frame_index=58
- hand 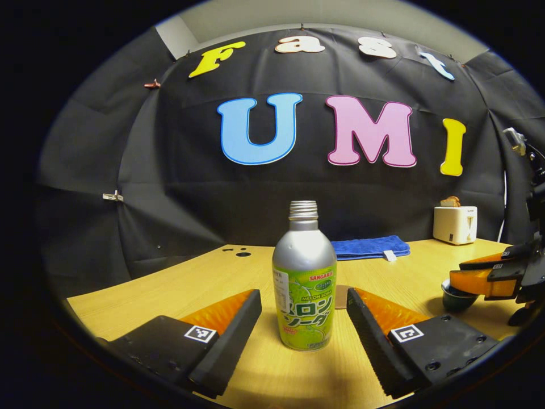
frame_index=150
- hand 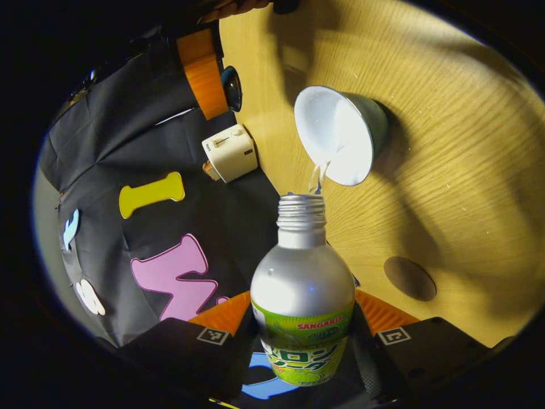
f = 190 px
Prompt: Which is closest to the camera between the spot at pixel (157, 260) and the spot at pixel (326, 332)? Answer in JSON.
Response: {"answer": "spot at pixel (326, 332)"}

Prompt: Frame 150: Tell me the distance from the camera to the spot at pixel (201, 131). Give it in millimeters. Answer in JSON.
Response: {"answer_mm": 613}

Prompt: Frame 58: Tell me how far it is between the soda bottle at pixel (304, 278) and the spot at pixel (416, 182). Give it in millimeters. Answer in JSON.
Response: {"answer_mm": 669}

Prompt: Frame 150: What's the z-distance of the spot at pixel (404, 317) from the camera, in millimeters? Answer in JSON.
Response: {"answer_mm": 62}

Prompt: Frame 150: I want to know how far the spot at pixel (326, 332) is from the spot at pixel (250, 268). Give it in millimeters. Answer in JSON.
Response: {"answer_mm": 466}

